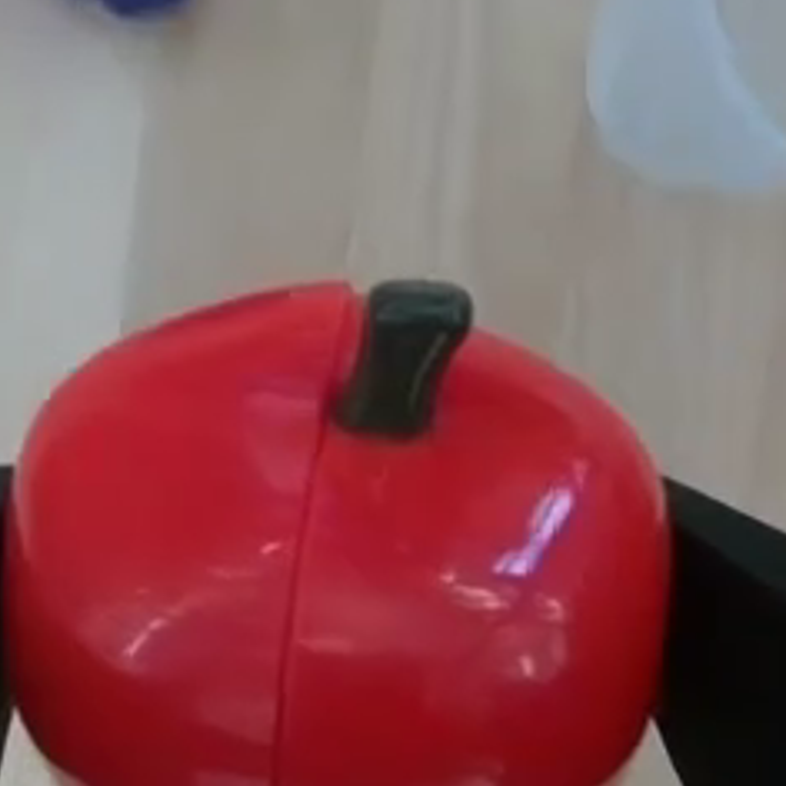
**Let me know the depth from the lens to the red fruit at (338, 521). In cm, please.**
7.8cm

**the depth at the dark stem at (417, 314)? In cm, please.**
7.8cm

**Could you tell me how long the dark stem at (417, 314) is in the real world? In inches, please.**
0.5in

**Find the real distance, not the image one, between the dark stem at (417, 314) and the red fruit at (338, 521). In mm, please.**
16mm

